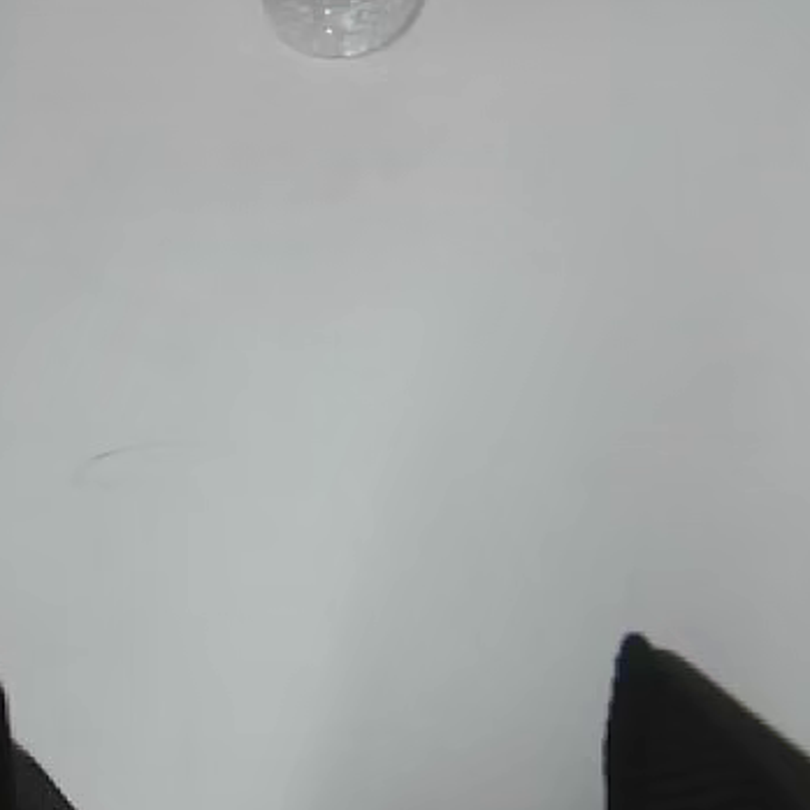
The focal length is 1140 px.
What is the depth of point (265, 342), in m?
0.403
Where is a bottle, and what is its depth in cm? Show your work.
Position in the image: (342, 12)
Edges: (270, 18), (414, 18)
Apparent span = 414 − 270 = 144 px
Actual span ≈ 5.9 cm
Distance from the camera = focal length × actual span ÷ apparent span = 1140 × 5.9 ÷ 144 = 46.7 cm
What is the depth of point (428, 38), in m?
0.473
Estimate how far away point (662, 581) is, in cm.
35.1
